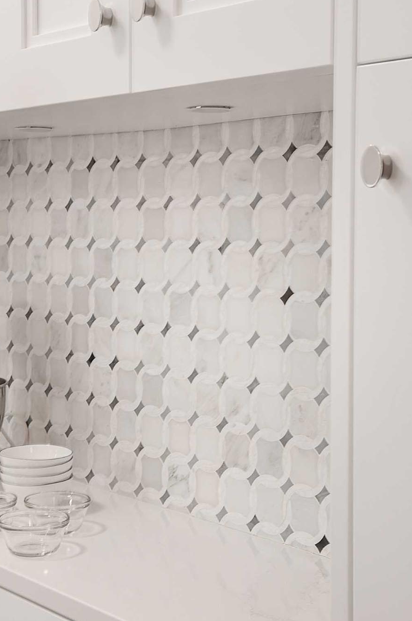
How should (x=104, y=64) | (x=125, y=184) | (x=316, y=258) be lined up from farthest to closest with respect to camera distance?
(x=125, y=184)
(x=316, y=258)
(x=104, y=64)

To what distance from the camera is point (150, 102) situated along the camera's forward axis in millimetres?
1296

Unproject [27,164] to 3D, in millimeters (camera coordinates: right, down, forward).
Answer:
(-370, -302, 2036)

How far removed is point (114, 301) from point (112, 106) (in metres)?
0.57

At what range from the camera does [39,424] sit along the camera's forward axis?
2040 millimetres

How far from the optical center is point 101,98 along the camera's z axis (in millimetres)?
1268

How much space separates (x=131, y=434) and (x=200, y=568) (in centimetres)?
42

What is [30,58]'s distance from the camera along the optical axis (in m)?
1.36

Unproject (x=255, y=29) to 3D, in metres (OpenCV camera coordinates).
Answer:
(0.05, -0.30, 1.05)

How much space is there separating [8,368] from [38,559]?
692mm

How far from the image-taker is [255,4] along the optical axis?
1047 mm

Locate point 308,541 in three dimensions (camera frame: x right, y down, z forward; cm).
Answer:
(15, 34, 155)

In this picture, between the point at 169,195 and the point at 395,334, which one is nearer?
the point at 395,334

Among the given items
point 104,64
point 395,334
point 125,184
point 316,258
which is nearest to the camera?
point 395,334

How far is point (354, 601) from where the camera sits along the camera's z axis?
991mm

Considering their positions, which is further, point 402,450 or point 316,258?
point 316,258

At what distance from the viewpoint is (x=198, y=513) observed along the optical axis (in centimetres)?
171

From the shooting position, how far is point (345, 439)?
3.22 feet

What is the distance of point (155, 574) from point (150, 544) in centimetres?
14

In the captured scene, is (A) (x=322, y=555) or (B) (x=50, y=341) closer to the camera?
(A) (x=322, y=555)

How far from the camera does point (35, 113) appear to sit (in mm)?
1448

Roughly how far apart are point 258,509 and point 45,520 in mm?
334

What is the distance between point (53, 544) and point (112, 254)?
559 millimetres
